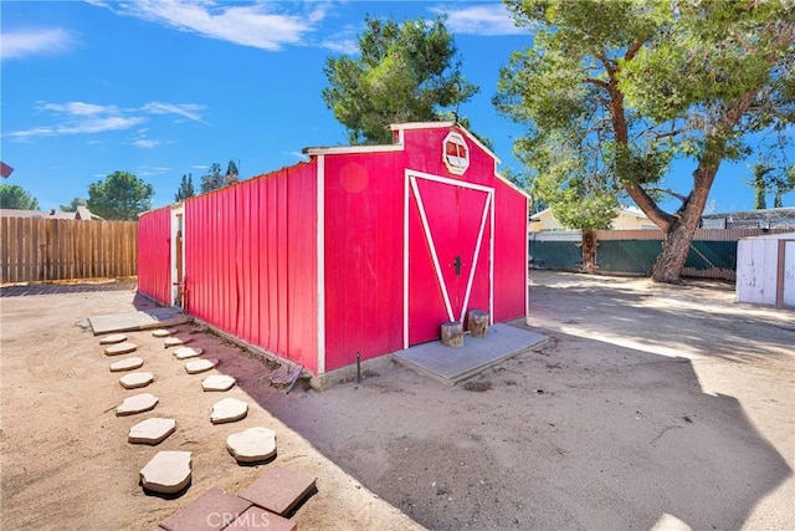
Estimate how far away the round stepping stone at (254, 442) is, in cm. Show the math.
Endpoints: (226, 444), (277, 444)
Real span ≈ 35.4 cm
Span in the image = 277 - 226 = 51 px
Focal length ≈ 350 px
Distance from the camera = focal length · real span / span in the image = 350 · 35.4 / 51 = 242.9 cm
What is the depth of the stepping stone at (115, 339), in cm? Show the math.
Endpoints: (99, 341), (127, 337)
Real span ≈ 40.2 cm
Span in the image = √((127 - 99)² + (341 - 337)²) = 28 px
Distance from the camera = focal length · real span / span in the image = 350 · 40.2 / 28 = 502.5 cm
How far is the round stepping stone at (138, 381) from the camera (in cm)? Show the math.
Endpoints: (119, 382), (154, 377)
Real span ≈ 35.5 cm
Span in the image = √((154 - 119)² + (382 - 377)²) = 35 px
Distance from the camera = focal length · real span / span in the image = 350 · 35.5 / 35 = 355.0 cm
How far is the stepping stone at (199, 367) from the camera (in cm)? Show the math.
Endpoints: (184, 368), (218, 362)
Real span ≈ 39.7 cm
Span in the image = √((218 - 184)² + (368 - 362)²) = 35 px
Distance from the camera = focal length · real span / span in the image = 350 · 39.7 / 35 = 397.0 cm
